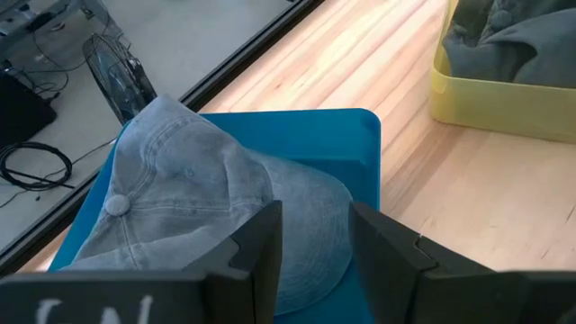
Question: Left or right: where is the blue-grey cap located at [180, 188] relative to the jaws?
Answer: left

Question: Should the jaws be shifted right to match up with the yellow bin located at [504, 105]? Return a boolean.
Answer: true

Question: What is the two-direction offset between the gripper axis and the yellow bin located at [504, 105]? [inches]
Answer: right 6.5 in, up 0.8 in

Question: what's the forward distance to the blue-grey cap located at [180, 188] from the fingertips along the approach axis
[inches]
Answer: 4.4 in

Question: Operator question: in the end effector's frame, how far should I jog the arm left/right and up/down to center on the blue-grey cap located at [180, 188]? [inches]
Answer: left 3.8 in, down 1.6 in

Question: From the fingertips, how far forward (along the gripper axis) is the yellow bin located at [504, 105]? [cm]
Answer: 14.3 cm

